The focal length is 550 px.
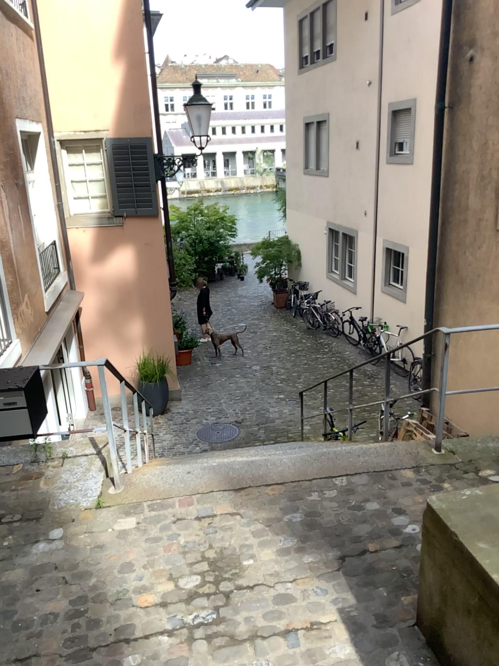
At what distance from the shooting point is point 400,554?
2.87 m

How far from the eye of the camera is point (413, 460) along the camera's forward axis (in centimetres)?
374

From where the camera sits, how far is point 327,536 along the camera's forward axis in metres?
3.05

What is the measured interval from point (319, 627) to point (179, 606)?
0.67m

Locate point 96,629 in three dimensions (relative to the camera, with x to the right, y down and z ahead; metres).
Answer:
(-0.69, 1.38, 2.51)

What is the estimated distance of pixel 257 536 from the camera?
3082 millimetres

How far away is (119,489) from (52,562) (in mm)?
692

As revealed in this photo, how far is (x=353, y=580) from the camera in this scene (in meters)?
2.72

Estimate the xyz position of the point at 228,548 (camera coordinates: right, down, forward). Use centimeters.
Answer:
(-11, 121, 299)

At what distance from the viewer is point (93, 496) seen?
11.5 ft

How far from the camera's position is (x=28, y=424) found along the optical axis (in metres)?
3.08

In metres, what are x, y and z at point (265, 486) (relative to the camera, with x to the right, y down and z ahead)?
(0.11, 1.04, 3.55)

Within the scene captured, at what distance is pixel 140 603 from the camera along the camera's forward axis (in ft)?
8.68

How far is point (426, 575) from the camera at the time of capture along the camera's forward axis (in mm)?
2268

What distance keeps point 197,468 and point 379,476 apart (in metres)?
1.22
